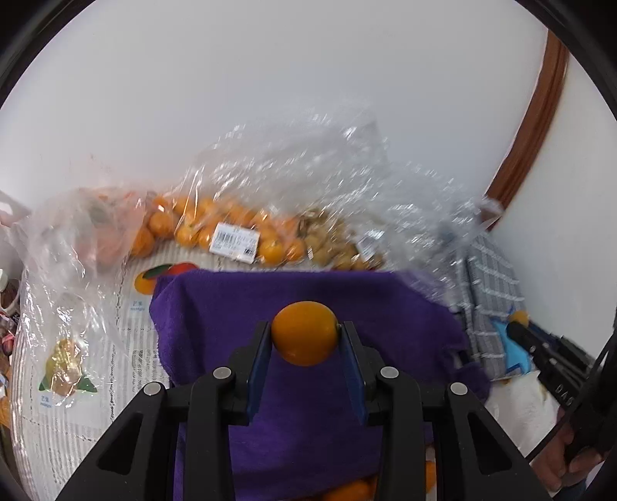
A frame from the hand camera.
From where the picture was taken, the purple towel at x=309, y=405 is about 19.3 cm away.
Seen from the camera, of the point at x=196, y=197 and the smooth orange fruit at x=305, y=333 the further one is the point at x=196, y=197.
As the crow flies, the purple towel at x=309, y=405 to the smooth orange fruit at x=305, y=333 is 12.4 cm.
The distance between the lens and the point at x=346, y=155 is 30.1 cm.
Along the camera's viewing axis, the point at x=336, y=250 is 30.7 cm out.
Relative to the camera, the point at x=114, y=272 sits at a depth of 19.4 cm.
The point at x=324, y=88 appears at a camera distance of 26.3 cm.
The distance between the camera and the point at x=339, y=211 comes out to 31.4 cm.
